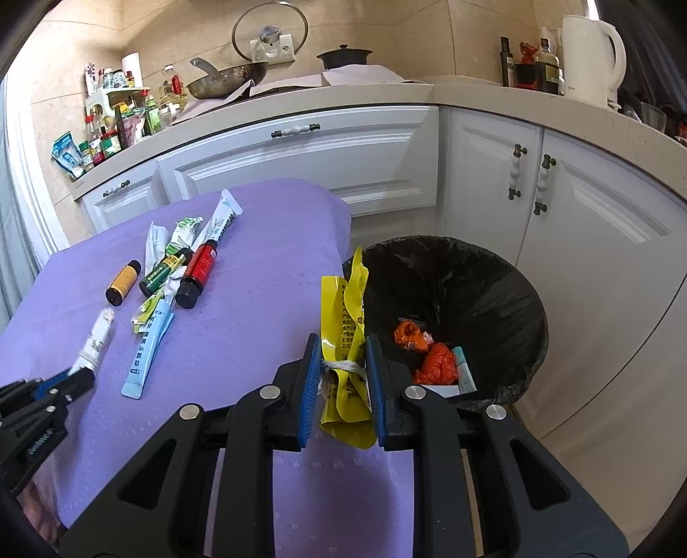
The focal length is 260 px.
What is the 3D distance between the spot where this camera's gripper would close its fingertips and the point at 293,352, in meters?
0.04

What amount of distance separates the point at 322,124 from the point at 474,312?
54.1 centimetres

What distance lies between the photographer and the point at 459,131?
0.58 metres

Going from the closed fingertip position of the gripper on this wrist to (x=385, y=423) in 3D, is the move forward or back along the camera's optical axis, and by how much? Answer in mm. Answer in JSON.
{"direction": "back", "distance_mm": 61}

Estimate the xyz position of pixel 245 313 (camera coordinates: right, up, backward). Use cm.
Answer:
(-7.4, -2.7, -18.8)

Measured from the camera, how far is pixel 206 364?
153 mm

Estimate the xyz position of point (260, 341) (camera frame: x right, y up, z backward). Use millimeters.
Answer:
(-55, -42, -165)

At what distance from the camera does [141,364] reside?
0.14m

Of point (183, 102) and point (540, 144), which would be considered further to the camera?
point (183, 102)

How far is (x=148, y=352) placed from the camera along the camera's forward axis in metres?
0.15

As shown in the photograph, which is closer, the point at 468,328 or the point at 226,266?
the point at 226,266

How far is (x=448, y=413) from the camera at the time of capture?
66mm

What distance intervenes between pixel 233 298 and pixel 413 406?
0.569 feet

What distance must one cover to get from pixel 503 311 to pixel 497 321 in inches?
0.56

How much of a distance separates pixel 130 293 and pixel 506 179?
68.1cm

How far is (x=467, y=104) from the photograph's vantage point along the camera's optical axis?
477mm

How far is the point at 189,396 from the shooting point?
13.3 centimetres

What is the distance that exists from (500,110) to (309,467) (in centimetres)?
60.4

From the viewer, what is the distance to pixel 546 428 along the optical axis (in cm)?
41.3

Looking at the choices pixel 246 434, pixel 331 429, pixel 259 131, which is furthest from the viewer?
pixel 259 131

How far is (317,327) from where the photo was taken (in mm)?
169

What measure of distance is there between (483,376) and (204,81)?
103.3 cm

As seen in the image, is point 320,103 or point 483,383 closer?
point 483,383

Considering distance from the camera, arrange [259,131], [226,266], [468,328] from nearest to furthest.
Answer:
[226,266]
[468,328]
[259,131]

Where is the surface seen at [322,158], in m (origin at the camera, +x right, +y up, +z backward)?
(-0.056, 0.305, -0.631)

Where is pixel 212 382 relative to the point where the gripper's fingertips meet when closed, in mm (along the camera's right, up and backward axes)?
(-83, -29, -12)

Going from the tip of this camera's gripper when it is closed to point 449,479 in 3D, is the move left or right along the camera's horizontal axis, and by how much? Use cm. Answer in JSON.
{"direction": "right", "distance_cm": 2.3}
